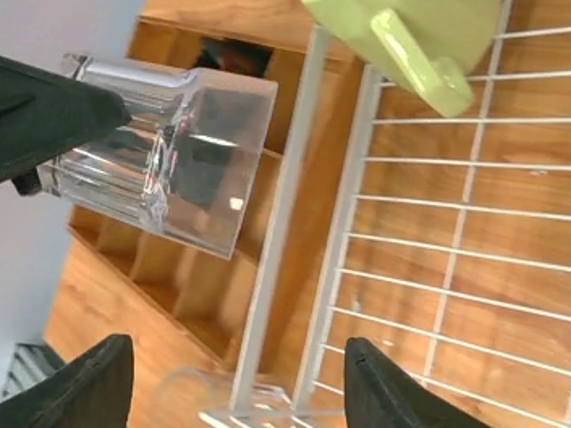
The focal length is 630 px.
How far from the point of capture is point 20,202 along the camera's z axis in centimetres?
82.6

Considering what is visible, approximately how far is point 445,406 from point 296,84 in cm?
47.5

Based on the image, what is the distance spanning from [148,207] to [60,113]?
0.178 ft

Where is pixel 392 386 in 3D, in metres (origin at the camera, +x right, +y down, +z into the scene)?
(0.018, 0.030, 0.107)

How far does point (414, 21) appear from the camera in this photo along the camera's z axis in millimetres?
353

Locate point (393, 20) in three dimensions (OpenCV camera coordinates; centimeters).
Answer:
(5.7, -10.1, 34.2)

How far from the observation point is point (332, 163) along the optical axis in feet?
1.61

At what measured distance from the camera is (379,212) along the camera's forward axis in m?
0.48

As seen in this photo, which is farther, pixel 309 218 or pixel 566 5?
pixel 309 218

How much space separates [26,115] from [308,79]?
0.684 feet

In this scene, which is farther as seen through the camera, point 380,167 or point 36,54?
point 36,54

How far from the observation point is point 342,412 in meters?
0.46

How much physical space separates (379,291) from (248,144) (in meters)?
0.23

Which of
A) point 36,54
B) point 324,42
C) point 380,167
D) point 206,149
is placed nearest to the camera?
point 206,149

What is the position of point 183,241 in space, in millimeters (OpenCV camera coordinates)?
(-47, 13, 289)

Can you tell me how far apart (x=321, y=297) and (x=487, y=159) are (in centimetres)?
14.5

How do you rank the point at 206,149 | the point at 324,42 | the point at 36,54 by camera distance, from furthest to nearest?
the point at 36,54, the point at 324,42, the point at 206,149

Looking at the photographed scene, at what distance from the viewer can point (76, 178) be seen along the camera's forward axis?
27.1 cm

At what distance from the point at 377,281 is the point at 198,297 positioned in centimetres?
17.9

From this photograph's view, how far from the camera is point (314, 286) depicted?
1.671 ft

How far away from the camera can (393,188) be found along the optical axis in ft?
1.56

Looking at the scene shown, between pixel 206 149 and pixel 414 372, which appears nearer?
pixel 206 149

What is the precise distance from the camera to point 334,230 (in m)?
0.43
